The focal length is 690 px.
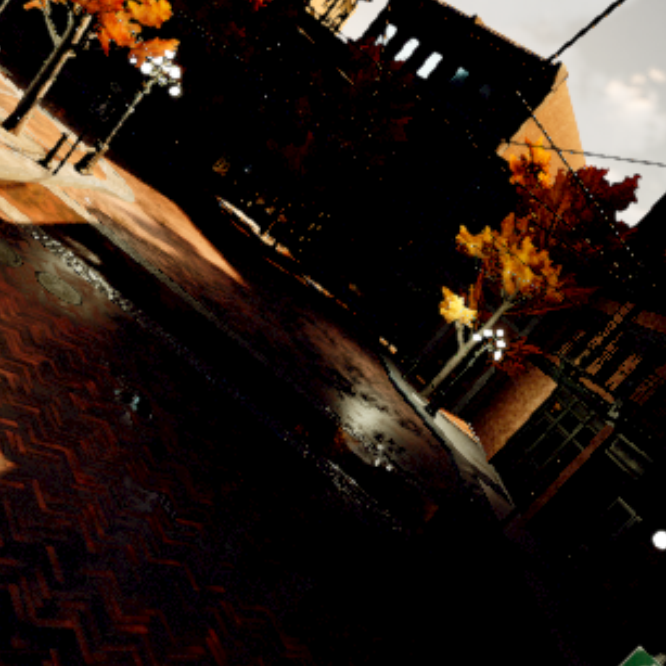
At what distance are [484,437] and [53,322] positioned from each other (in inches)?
775

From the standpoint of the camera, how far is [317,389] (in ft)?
52.1

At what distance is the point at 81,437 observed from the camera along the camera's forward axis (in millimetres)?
7090

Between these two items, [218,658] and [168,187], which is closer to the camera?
[218,658]

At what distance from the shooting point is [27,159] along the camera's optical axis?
1416cm

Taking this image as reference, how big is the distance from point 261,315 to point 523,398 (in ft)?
37.8

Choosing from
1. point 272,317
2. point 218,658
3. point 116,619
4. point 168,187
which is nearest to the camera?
point 116,619

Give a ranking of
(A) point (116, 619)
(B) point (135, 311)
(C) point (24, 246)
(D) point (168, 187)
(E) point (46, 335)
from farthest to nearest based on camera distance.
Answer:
(D) point (168, 187) → (B) point (135, 311) → (C) point (24, 246) → (E) point (46, 335) → (A) point (116, 619)

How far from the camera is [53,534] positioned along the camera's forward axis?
5580 millimetres

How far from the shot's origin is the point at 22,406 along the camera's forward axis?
678cm

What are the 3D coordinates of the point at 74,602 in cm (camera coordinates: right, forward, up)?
(-192, 514, -199)

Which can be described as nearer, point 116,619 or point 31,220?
point 116,619

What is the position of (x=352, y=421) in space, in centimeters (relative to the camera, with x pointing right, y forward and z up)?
(41, 1563, -198)

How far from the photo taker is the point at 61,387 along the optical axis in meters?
7.65

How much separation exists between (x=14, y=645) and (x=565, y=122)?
115ft

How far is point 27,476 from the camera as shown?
5956mm

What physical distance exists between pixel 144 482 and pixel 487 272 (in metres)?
19.8

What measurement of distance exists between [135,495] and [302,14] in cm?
3203

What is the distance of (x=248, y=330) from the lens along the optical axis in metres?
15.9

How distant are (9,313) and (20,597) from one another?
14.3ft

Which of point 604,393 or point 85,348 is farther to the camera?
point 604,393

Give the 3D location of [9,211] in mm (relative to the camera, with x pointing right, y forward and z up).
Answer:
(-5312, 11200, 2000)

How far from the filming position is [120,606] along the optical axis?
5.46 metres
